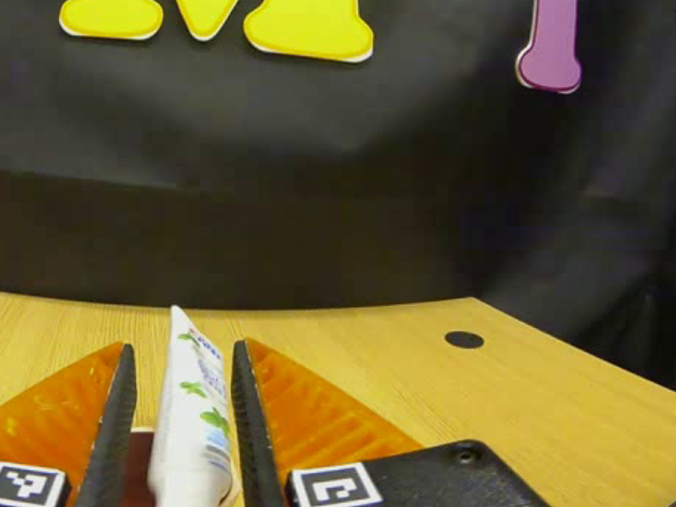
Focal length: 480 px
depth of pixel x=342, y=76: 0.492 metres
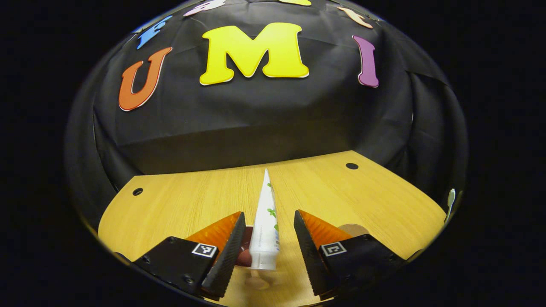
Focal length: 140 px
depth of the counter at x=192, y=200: 0.306 metres
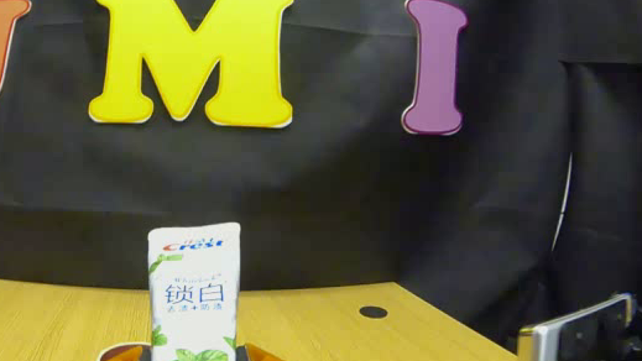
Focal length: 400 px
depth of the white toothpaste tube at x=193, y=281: 0.128 metres
